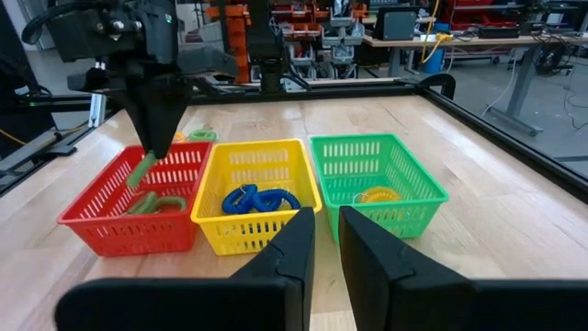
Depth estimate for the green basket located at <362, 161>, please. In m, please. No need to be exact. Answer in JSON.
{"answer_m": 0.39}
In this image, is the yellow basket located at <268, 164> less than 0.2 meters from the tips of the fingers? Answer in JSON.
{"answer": false}
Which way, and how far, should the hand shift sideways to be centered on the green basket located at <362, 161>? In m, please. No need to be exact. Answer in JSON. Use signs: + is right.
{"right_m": 0.07}
